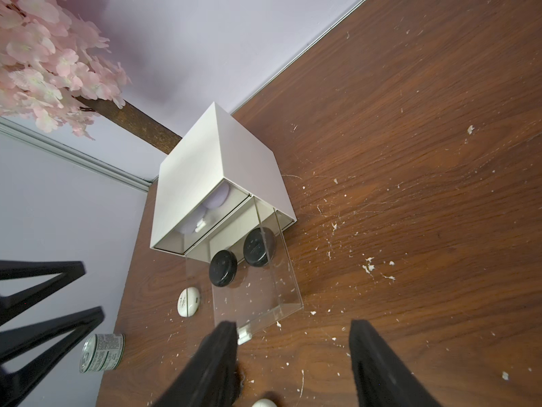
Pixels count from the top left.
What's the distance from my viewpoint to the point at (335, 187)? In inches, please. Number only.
13.3
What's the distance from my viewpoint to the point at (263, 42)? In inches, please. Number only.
20.9
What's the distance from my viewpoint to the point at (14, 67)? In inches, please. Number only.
14.3
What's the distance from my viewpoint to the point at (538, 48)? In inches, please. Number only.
9.0
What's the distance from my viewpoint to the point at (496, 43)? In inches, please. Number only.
10.2
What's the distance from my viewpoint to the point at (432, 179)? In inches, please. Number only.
9.9
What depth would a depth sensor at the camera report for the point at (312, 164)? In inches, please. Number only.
15.1
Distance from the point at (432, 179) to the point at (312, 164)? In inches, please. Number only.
7.0
